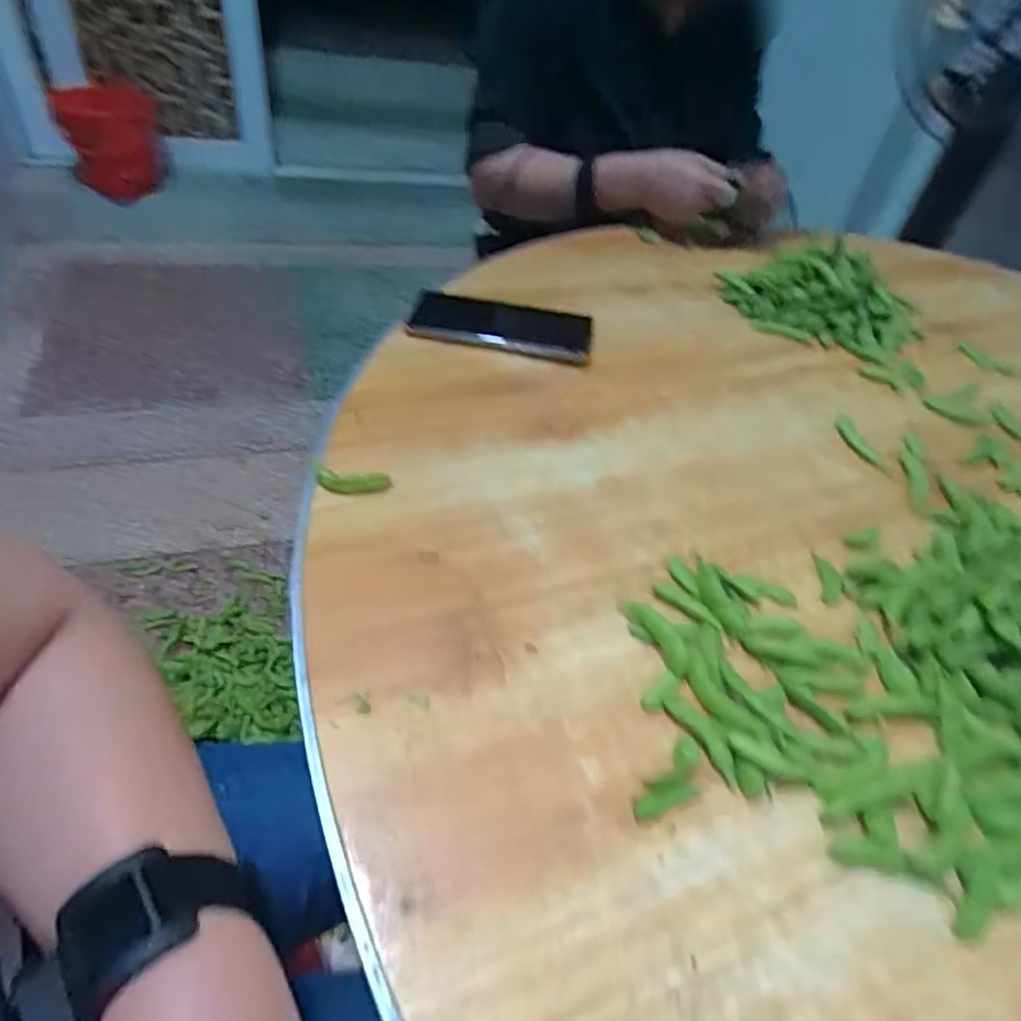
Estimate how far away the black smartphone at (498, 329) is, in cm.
56.4
